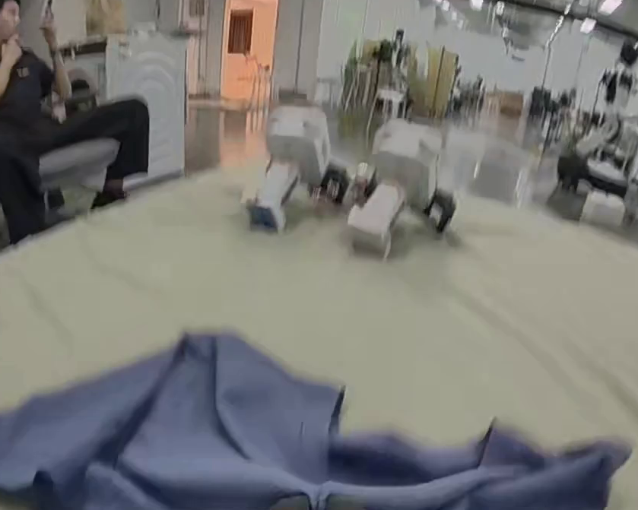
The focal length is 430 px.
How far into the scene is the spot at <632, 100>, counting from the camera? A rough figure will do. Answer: Approximately 306 centimeters
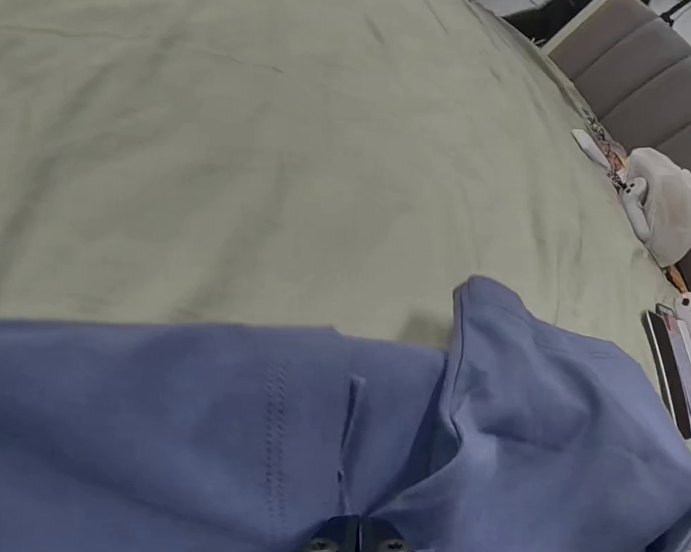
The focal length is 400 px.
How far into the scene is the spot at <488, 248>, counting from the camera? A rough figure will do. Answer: Approximately 24 centimeters
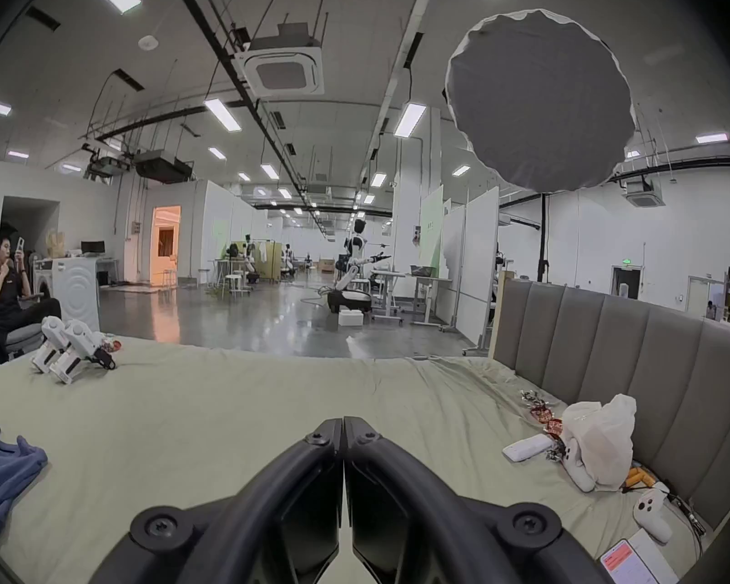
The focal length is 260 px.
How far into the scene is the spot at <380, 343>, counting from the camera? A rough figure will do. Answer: Approximately 284 centimeters
